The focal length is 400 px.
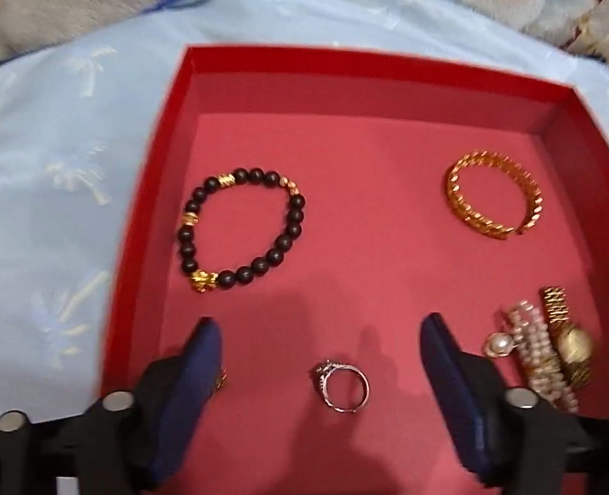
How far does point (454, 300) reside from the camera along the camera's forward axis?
6.91 inches

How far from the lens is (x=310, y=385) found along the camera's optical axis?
0.153 meters

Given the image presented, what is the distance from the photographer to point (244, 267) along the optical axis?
6.71 inches

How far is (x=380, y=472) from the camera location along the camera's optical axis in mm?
138

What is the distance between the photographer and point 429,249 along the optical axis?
0.189 m

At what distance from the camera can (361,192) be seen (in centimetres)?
20.2

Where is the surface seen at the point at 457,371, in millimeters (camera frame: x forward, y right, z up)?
(86, 36, -30)

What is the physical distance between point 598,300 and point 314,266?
0.162 meters

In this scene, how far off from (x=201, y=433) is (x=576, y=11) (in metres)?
0.443

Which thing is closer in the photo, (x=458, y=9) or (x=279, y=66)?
(x=279, y=66)

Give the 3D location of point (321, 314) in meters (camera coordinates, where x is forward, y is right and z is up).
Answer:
(0.169, 0.007, -0.029)

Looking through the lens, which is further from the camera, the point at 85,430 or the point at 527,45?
the point at 527,45

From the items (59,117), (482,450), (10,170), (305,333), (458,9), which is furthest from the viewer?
(458,9)

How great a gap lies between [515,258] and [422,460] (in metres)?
0.113

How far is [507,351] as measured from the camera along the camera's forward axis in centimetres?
16.0

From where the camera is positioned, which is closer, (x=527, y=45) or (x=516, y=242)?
(x=516, y=242)

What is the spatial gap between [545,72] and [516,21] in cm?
6.6

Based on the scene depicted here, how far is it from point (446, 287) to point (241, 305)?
95mm

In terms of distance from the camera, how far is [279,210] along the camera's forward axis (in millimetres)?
192

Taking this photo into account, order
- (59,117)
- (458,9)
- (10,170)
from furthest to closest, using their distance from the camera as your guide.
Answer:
(458,9) > (59,117) > (10,170)

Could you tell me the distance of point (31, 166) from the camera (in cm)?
19.8

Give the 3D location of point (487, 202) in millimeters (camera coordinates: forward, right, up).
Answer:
(204, 102, 24)

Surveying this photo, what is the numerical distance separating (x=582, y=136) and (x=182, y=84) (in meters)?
0.235
